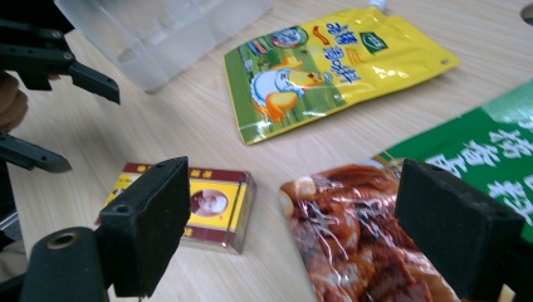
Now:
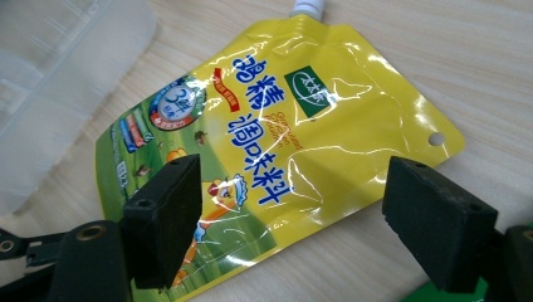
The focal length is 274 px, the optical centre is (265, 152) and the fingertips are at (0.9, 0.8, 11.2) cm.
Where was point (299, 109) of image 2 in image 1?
[366, 49]
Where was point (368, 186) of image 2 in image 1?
[404, 81]
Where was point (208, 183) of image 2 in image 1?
[307, 72]
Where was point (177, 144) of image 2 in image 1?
[290, 53]
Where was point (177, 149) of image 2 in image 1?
[290, 55]
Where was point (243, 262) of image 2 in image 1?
[323, 112]
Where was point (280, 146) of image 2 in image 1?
[353, 63]
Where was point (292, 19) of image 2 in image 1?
[366, 9]
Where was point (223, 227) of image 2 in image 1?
[316, 91]
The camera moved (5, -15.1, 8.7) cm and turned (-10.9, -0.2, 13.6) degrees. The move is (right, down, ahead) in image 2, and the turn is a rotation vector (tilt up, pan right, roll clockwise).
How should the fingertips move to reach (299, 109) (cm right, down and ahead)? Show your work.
In image 1: (366, 49)
Lens distortion: small
With the camera's turn undone = (366, 49) rotated by (10.9, 0.2, -13.6) degrees = (341, -40)
Shift in y = -40 - 109 = -149 px
Pixels from centre = -40 - 152 = -192 px
Depth = (focal length × move down - pixels from centre × move ahead) / shift = (274 × (-15.1) - (-192) × 8.7) / (-149) = (-4137.4 - (-1670.4)) / (-149) = -2467 / (-149) = 16.6 cm
Right of the camera = (x - centre x) × depth / focal length = (299 - 265) × 16.6 / 274 = 2.1 cm
Down from the camera = (y - centre y) × depth / focal length = (109 - 152) × 16.6 / 274 = -2.6 cm
From the fingertips = (right, down, depth) - fingertips = (2.1, -2.6, 16.6) - (0.9, 0.8, 11.2) = (1.2, -3.4, 5.4) cm
Between the fingers? no
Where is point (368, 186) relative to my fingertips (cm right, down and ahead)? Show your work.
In image 1: (404, 81)
Lens distortion: small
With the camera's turn undone = (404, 81) rotated by (10.9, 0.2, -13.6) degrees = (388, -13)
Shift in y = -13 - 186 = -199 px
Pixels from centre = -13 - 152 = -165 px
Depth = (focal length × move down - pixels from centre × move ahead) / shift = (274 × (-15.1) - (-165) × 8.7) / (-199) = (-4137.4 - (-1435.5)) / (-199) = -2701.9 / (-199) = 13.6 cm
Right of the camera = (x - centre x) × depth / focal length = (368 - 265) × 13.6 / 274 = 5.1 cm
Down from the camera = (y - centre y) × depth / focal length = (186 - 152) × 13.6 / 274 = 1.7 cm
From the fingertips = (right, down, depth) - fingertips = (5.1, 1.7, 13.6) - (0.9, 0.8, 11.2) = (4.2, 0.9, 2.4) cm
Between the fingers? no
